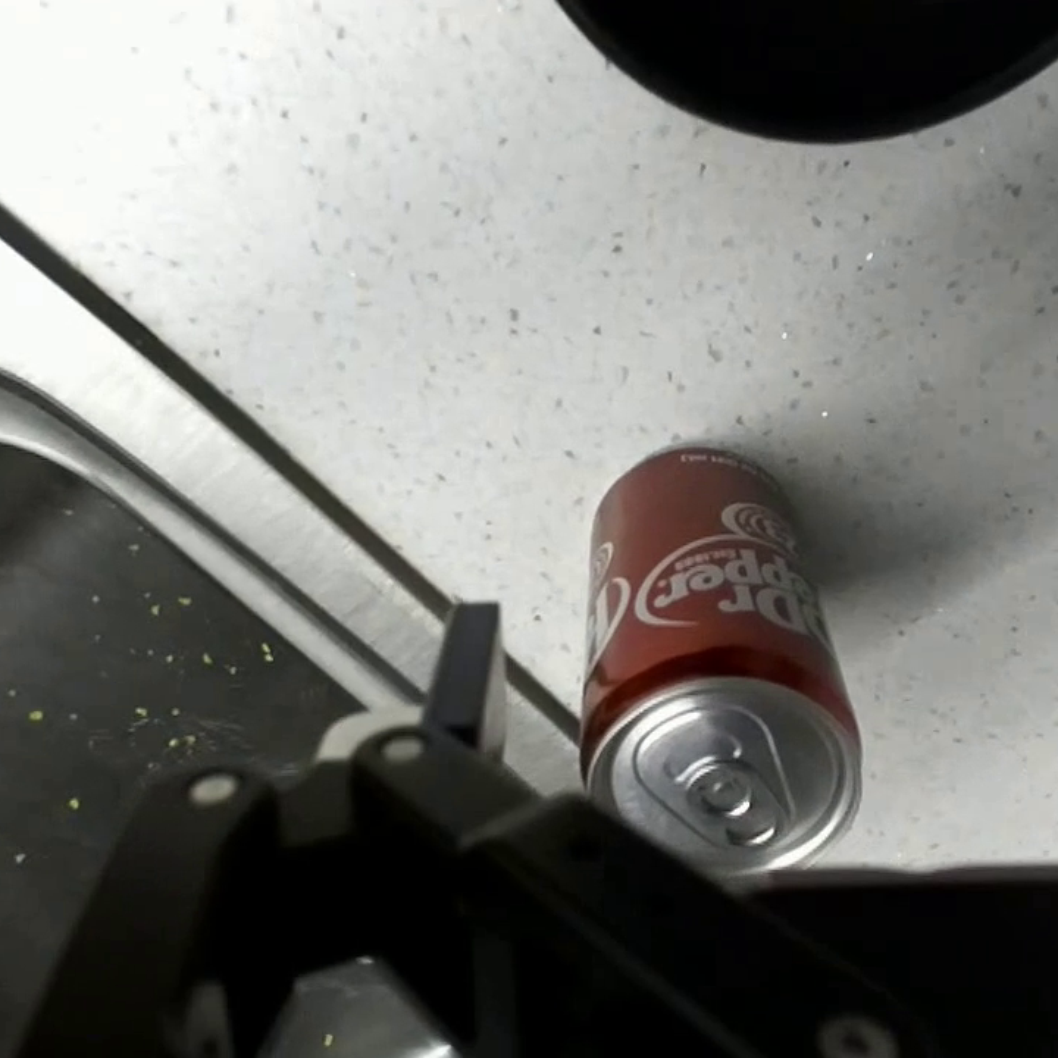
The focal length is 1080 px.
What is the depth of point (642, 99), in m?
0.248
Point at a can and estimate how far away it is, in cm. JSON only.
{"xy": [720, 736], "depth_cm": 21.4}
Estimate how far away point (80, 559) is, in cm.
42.4
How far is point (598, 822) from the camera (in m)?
0.096
